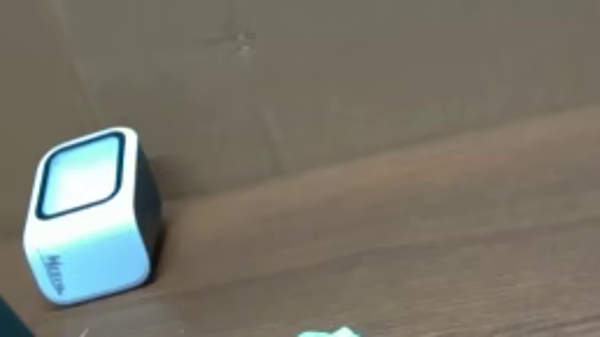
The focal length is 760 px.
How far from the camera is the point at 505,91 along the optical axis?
23.54 inches

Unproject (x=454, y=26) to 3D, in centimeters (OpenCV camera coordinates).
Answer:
(11.5, -10.6, 58.2)

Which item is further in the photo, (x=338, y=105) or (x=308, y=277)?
(x=338, y=105)

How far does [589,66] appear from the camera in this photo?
0.582 m

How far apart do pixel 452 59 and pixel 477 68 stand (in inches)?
0.83

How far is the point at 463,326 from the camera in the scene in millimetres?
399

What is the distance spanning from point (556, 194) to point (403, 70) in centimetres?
16.7

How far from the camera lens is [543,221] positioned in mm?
464

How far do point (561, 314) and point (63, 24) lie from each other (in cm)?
44.9

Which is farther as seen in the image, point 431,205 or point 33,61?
point 33,61

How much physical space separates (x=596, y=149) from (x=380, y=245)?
0.163 metres

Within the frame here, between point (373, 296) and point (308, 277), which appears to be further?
point (308, 277)

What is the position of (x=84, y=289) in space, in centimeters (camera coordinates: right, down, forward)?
(-15.8, 8.9, 54.2)

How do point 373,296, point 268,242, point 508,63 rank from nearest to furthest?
1. point 373,296
2. point 268,242
3. point 508,63

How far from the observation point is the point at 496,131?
0.602 meters

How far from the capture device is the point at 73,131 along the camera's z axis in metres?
0.667

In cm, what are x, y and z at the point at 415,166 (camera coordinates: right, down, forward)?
(8.8, -0.1, 58.9)

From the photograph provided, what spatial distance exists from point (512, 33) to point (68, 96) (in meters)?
0.369

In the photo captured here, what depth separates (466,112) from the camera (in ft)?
1.999

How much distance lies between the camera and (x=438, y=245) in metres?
0.477

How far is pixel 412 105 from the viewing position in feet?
2.013

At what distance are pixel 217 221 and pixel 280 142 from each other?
89mm

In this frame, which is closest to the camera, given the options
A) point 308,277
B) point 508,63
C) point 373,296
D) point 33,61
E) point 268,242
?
point 373,296
